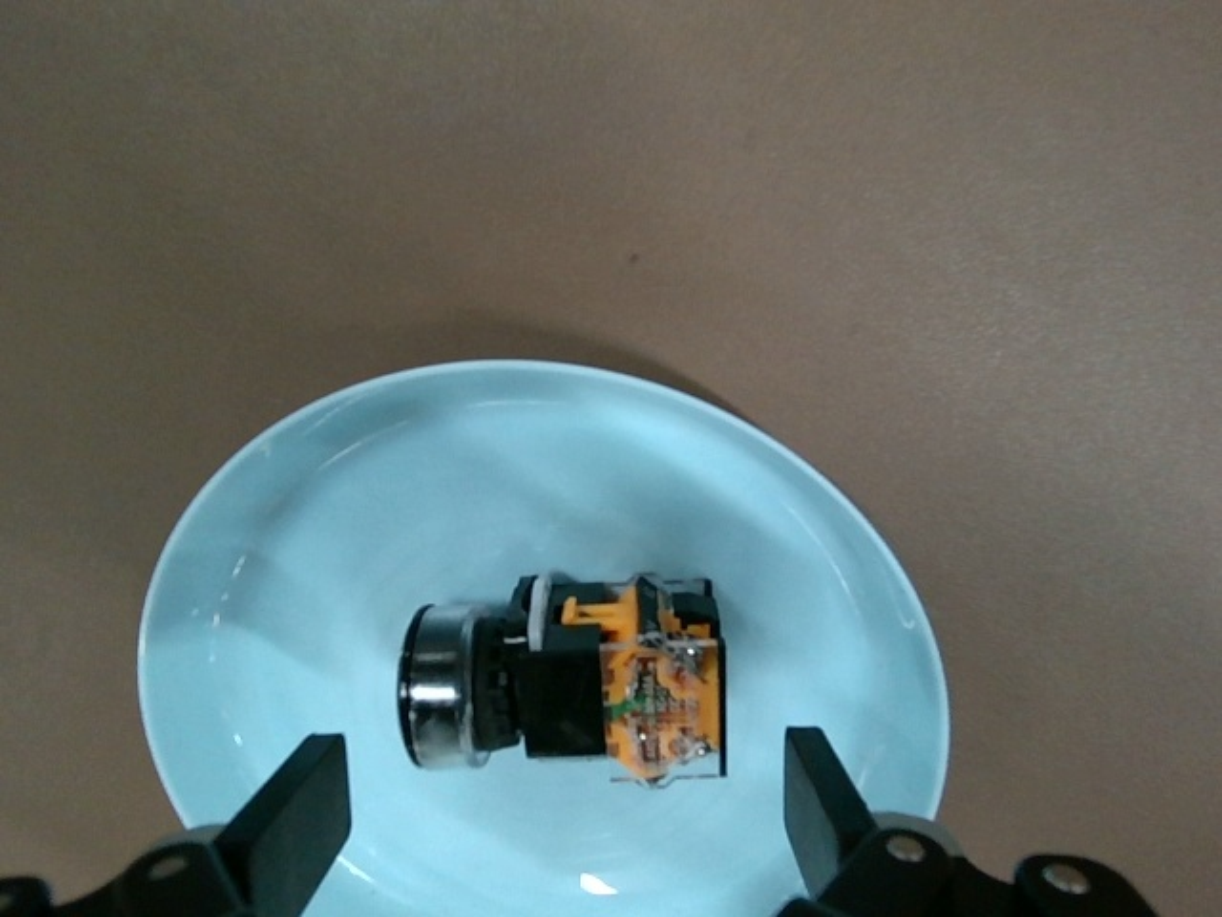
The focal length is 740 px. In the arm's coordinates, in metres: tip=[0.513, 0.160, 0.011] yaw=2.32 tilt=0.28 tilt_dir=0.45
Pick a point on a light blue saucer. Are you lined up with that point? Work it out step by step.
Light blue saucer: at (287, 516)
Going straight down, the gripper lands at: (570, 746)
Error right in the image: about -0.067 m
Error up in the image: about 0.046 m
Image right, in the arm's axes = (cos(yaw), sin(yaw)) = (cos(2.32), sin(2.32)) = (-0.681, 0.732)
Image up, in the arm's axes = (-sin(yaw), cos(yaw)) = (-0.732, -0.681)
Move = error right * image right + error up * image up = -0.067 * (-0.681, 0.732) + 0.046 * (-0.732, -0.681) = (0.012, -0.080) m
New position = tip + move = (0.513, 0.160) + (0.012, -0.080) = (0.525, 0.080) m
Length of the move = sqrt(0.012^2 + (-0.080)^2) = 0.081 m
Lined up (within 0.02 m)? 0.081 >= 0.02, so no
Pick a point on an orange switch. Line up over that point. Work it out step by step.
Orange switch: at (573, 673)
Going straight down, the gripper lands at: (570, 746)
Error right in the image: about 0.003 m
Error up in the image: about 0.025 m
Image right, in the arm's axes = (cos(yaw), sin(yaw)) = (cos(2.32), sin(2.32)) = (-0.681, 0.732)
Image up, in the arm's axes = (-sin(yaw), cos(yaw)) = (-0.732, -0.681)
Move = error right * image right + error up * image up = 0.003 * (-0.681, 0.732) + 0.025 * (-0.732, -0.681) = (-0.020, -0.015) m
New position = tip + move = (0.513, 0.160) + (-0.020, -0.015) = (0.493, 0.145) m
Length of the move = sqrt((-0.020)^2 + (-0.015)^2) = 0.025 m
Already lined up (within 0.02 m)? 0.025 >= 0.02, so no
